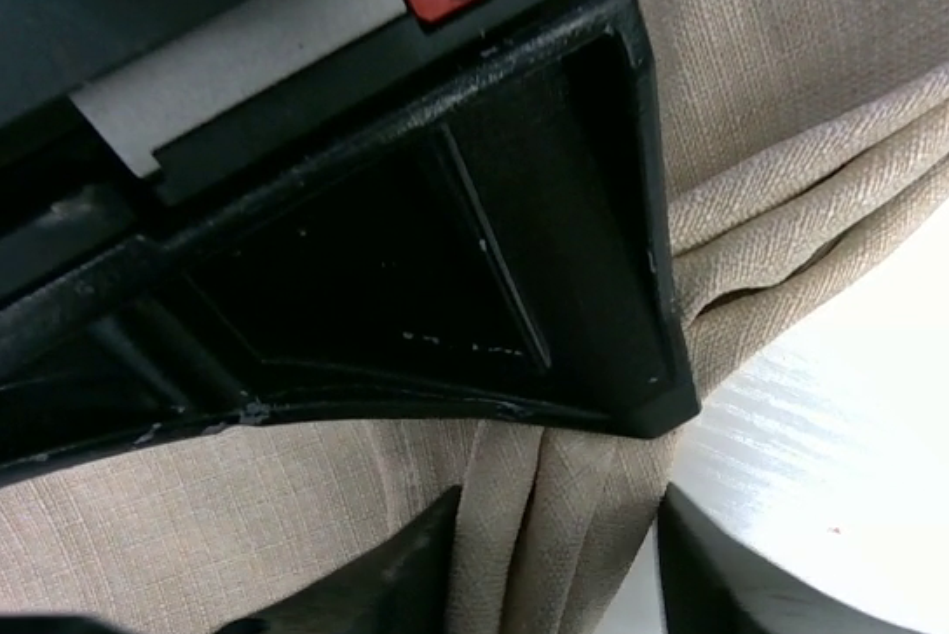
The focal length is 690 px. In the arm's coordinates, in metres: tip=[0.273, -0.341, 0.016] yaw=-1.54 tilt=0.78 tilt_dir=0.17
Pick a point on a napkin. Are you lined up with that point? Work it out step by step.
Napkin: at (520, 601)
Where the gripper would land if lowered straight down: (556, 497)
Gap right in the image ~ -0.005 m
Gap up in the image ~ -0.018 m
Image right, in the arm's axes = (cos(yaw), sin(yaw)) = (cos(-1.54), sin(-1.54)) = (0.031, -1.000)
Image up, in the arm's axes = (-sin(yaw), cos(yaw)) = (1.000, 0.031)
Move = gap right * image right + gap up * image up = -0.005 * (0.031, -1.000) + (-0.018) * (1.000, 0.031) = (-0.018, 0.004) m
Goal = tip + move = (0.273, -0.341) + (-0.018, 0.004) = (0.255, -0.337) m
Distance to move = sqrt((-0.018)**2 + 0.004**2) = 0.018 m
Lined up (within 0.02 m)? 0.018 < 0.02, so yes
